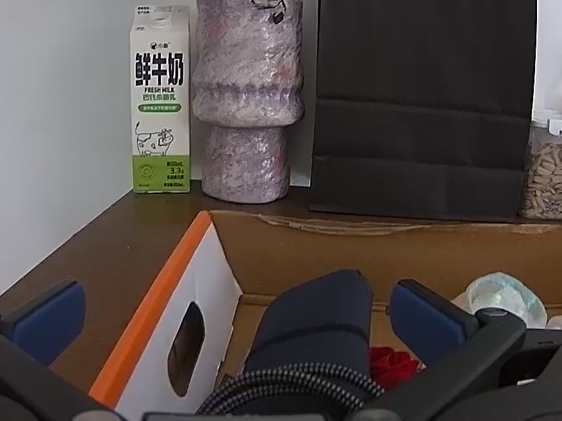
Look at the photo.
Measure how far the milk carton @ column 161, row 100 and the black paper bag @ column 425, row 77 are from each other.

31.1 cm

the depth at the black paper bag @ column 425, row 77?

49.5 cm

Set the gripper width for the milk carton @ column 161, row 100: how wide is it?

7.2 cm

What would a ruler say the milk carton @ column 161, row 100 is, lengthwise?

23.8 cm

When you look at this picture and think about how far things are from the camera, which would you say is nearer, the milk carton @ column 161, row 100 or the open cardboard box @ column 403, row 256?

the open cardboard box

